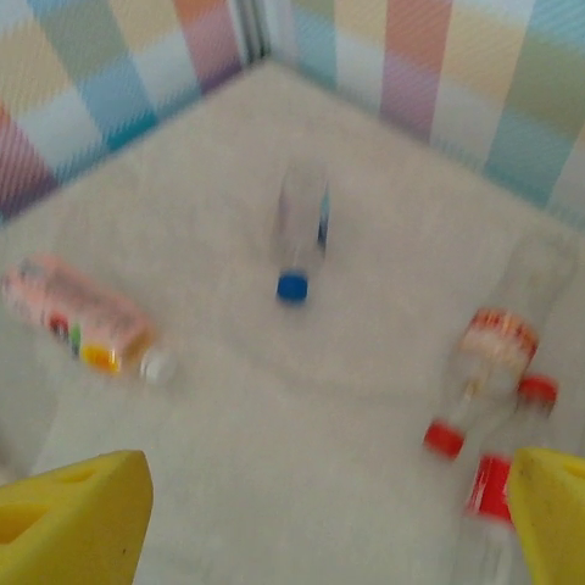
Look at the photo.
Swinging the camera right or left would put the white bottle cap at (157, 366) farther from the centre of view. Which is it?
right
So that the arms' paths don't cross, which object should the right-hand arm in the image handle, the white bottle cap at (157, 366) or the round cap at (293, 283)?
the round cap
